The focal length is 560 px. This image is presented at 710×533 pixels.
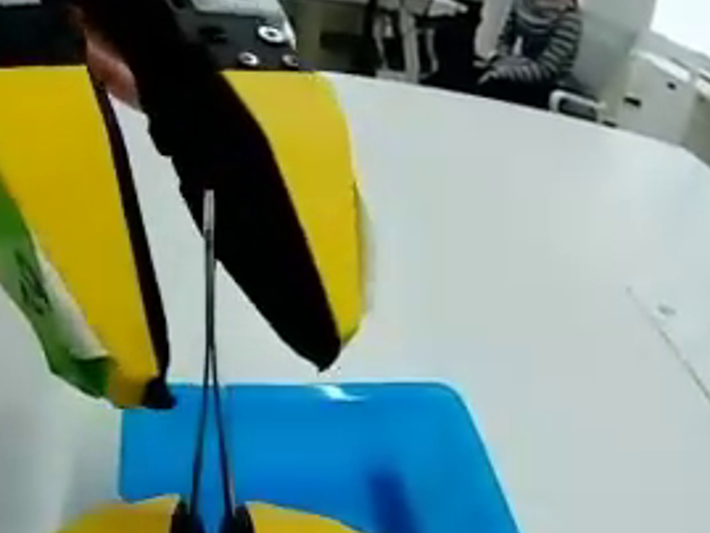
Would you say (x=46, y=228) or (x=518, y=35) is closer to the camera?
(x=46, y=228)

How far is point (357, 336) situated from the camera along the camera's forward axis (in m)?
0.301

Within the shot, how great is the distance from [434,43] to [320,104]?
243.4cm

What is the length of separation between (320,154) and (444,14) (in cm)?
237.0

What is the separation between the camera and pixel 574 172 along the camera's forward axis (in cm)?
63.0

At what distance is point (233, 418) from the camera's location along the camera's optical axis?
182 millimetres

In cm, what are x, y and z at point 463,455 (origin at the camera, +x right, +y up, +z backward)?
(4.1, -6.7, -19.1)

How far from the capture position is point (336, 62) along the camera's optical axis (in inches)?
113.11

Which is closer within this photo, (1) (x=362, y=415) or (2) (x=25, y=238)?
(2) (x=25, y=238)

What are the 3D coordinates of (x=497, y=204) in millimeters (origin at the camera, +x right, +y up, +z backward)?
(130, 54, -489)

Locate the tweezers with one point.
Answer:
(207, 373)

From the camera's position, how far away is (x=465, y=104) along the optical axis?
0.752 m

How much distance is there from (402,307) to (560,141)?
0.511 metres

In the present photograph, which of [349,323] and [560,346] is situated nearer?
[349,323]

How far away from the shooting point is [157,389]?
6.6 centimetres

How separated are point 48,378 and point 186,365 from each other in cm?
6.5

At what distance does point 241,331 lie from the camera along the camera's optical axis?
28.0cm

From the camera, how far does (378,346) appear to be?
29.8 centimetres
